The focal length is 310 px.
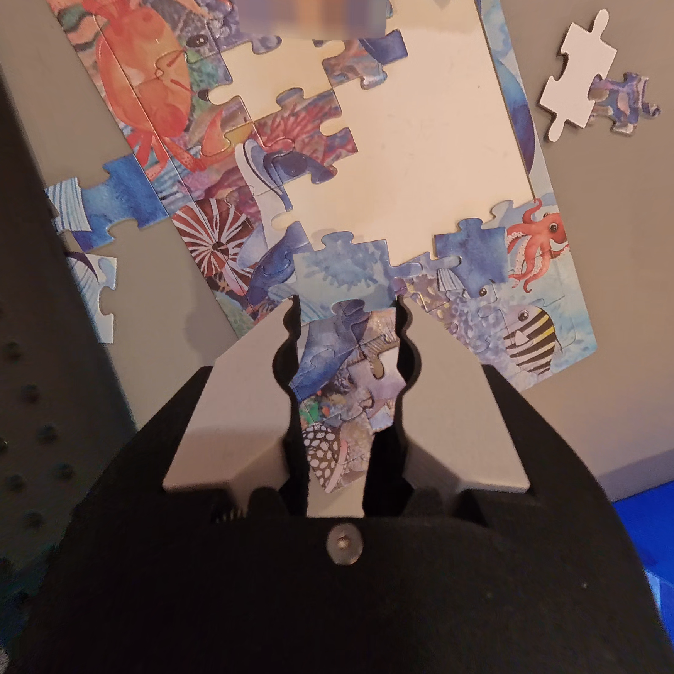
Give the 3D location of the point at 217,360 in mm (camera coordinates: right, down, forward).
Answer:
(-35, 7, 95)

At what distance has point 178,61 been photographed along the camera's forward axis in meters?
0.154

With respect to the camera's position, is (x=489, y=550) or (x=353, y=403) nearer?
(x=489, y=550)

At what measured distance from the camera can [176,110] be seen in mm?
158

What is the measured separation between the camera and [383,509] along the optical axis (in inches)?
8.08

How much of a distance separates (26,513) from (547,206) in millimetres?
340

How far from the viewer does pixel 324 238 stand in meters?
0.155

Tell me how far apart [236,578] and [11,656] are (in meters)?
0.246

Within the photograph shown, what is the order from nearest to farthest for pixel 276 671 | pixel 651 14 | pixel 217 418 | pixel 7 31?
pixel 276 671 < pixel 217 418 < pixel 7 31 < pixel 651 14

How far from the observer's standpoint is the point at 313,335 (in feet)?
0.618

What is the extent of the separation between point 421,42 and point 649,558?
13.38 inches

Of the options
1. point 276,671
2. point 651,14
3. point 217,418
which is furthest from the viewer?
point 651,14

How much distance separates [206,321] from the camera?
0.591ft

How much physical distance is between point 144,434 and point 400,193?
171mm

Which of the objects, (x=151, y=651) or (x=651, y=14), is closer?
(x=151, y=651)

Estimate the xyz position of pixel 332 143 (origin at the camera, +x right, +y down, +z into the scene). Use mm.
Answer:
(-2, -107, 169)

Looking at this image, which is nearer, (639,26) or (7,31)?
(7,31)

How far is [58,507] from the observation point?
0.169 metres

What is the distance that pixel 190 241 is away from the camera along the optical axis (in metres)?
0.171

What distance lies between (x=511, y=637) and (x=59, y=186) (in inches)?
9.05

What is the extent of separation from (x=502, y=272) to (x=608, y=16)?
0.522 feet

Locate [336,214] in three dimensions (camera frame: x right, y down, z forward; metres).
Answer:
(0.000, -0.071, 0.177)

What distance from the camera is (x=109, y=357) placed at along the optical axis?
178 millimetres
